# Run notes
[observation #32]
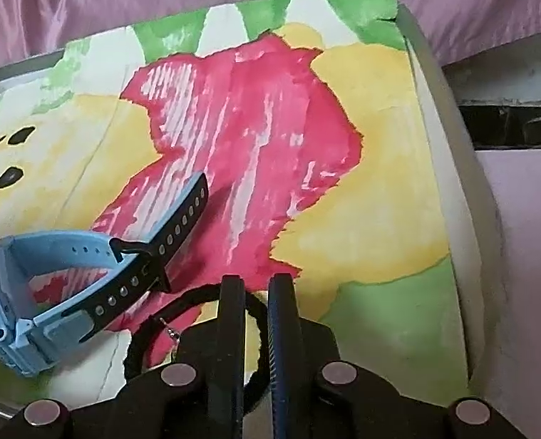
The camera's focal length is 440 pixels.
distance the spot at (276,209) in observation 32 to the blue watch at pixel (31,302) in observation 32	4.2 inches
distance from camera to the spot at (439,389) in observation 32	4.4 inches
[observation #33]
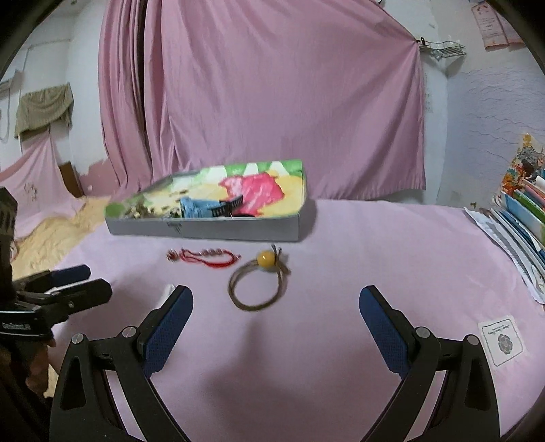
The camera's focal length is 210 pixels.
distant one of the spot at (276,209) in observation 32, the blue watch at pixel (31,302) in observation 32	the spot at (276,209) in observation 32
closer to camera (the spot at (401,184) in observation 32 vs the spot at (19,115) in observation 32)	the spot at (401,184) in observation 32
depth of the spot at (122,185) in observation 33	59.7 inches
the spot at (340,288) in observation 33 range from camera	7.3 inches
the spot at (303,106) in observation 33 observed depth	35.4 inches
